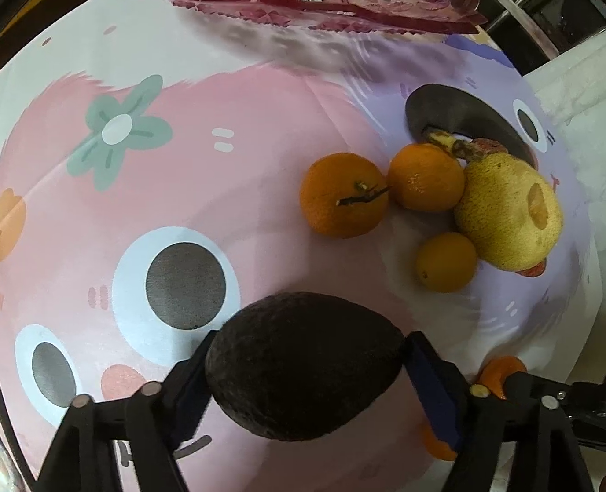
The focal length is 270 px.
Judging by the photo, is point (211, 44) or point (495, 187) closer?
point (495, 187)

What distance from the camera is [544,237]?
99mm

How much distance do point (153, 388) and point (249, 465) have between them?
87 millimetres

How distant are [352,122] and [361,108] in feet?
0.046

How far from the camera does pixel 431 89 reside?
128 mm

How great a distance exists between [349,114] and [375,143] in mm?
24

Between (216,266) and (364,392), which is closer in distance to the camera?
(364,392)

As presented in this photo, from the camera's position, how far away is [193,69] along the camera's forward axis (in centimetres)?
13.5

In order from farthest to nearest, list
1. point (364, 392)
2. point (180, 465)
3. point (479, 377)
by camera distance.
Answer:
1. point (479, 377)
2. point (180, 465)
3. point (364, 392)

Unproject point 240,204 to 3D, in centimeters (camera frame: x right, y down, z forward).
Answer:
(-3.0, -2.0, 12.9)

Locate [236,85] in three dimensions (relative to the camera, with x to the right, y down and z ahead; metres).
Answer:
(-0.040, -0.096, 0.138)

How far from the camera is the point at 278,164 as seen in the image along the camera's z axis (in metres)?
0.136

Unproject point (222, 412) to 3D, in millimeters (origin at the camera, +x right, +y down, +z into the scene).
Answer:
(-42, 82, 113)

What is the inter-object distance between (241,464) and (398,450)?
3.80 inches

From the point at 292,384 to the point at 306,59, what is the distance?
18.3 centimetres

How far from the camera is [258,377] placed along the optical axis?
0.069 m

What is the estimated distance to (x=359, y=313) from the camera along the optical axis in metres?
0.094

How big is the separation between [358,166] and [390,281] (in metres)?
0.064

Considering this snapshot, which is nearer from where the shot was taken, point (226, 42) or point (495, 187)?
point (495, 187)

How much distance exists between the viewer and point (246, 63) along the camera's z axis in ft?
0.465

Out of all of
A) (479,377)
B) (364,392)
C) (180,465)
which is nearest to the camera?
(364,392)

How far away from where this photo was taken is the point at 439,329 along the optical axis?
5.53 inches

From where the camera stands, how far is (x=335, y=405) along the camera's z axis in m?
0.073
